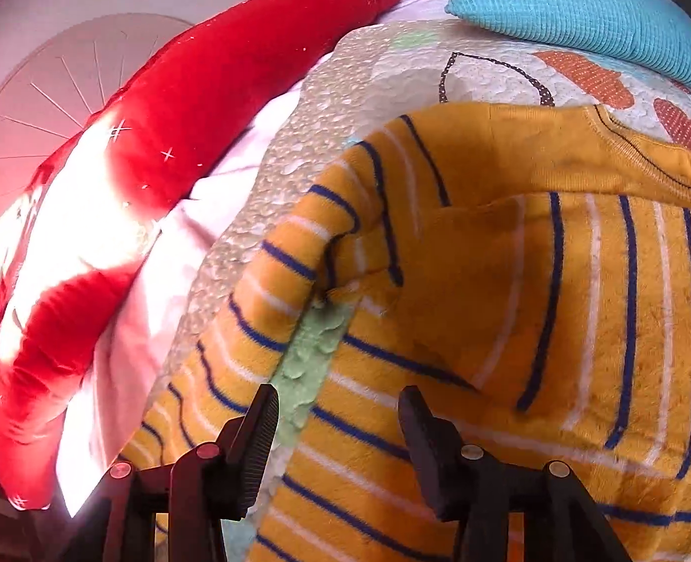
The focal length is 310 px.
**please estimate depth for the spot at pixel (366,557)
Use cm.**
9.5

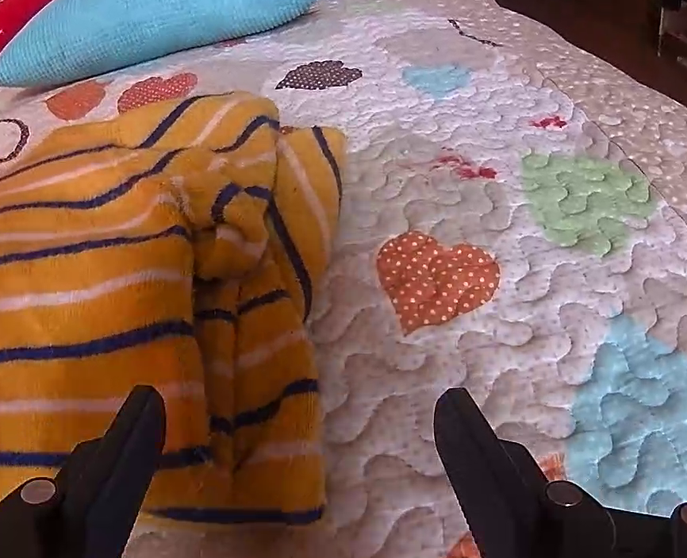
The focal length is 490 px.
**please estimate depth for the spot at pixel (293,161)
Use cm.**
25.8

